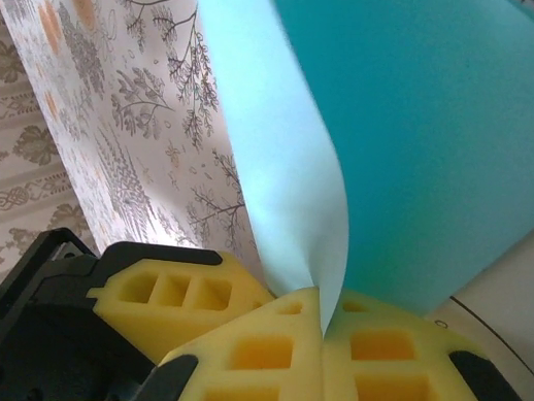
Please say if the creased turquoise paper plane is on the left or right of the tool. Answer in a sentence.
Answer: The creased turquoise paper plane is positioned to the gripper's right.
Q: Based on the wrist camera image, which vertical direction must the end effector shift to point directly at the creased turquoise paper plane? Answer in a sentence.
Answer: Aiming the end effector at the creased turquoise paper plane requires, in the camera image, a move up.
